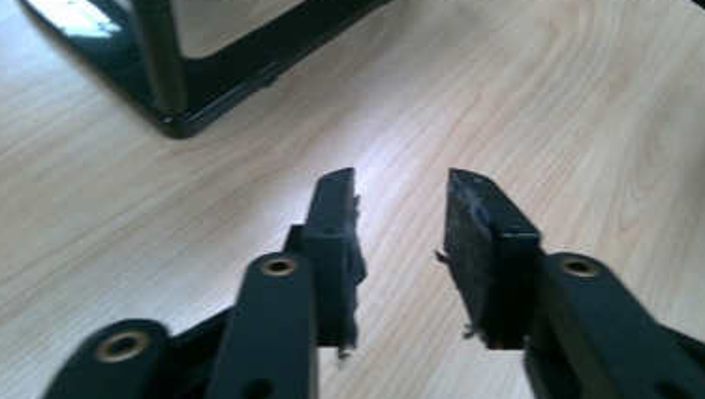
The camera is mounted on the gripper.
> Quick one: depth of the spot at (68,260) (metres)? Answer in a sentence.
Along the camera's viewing axis, the spot at (68,260) is 0.180m out.
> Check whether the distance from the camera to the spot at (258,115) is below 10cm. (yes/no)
no
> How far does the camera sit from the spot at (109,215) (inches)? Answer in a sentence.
From the viewpoint of this photo, the spot at (109,215) is 7.6in away.
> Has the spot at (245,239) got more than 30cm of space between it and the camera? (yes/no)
no
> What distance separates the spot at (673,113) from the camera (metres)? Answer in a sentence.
The spot at (673,113) lies at roughly 0.333m from the camera.
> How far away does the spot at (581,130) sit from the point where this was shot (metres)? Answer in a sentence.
Seen from the camera, the spot at (581,130) lies at a depth of 0.297m.
